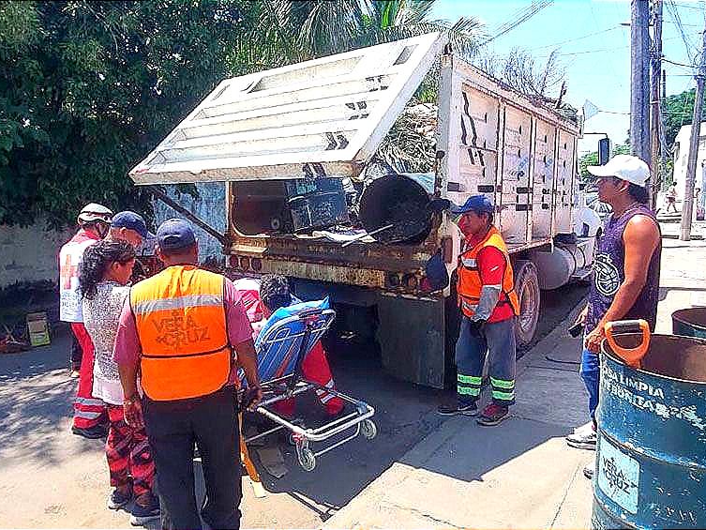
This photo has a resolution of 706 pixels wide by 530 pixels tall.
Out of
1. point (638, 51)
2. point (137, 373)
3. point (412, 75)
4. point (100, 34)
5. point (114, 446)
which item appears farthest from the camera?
point (638, 51)

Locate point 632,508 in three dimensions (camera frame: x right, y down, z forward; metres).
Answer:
(1.06, 0.93, 2.20)

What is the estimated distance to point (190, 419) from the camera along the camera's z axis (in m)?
2.39

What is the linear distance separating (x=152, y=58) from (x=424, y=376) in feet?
14.4

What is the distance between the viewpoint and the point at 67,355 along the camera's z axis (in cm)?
606

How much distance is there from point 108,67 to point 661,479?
535 centimetres

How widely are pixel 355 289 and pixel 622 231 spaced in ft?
7.71

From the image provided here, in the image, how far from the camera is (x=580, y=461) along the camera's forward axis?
3.35 m

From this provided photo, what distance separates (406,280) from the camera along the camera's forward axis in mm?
4231

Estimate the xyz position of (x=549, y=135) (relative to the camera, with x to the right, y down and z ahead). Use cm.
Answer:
(220, -144, 645)

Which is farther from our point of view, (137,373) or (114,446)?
(114,446)

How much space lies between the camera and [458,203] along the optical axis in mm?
4115

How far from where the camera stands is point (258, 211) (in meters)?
5.74

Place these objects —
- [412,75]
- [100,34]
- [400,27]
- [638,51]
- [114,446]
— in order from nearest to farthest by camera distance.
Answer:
[114,446]
[412,75]
[100,34]
[638,51]
[400,27]

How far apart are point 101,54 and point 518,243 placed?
405 cm

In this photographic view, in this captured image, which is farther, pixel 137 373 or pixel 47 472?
pixel 47 472

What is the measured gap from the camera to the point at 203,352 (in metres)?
2.34

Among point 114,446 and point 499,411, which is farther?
point 499,411

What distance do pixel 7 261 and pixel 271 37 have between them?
7.38 metres

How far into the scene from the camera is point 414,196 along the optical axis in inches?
200

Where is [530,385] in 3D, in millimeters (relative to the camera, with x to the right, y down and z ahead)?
(1455, 985, 4742)

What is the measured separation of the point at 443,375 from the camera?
14.0 ft

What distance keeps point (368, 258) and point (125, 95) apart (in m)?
3.22
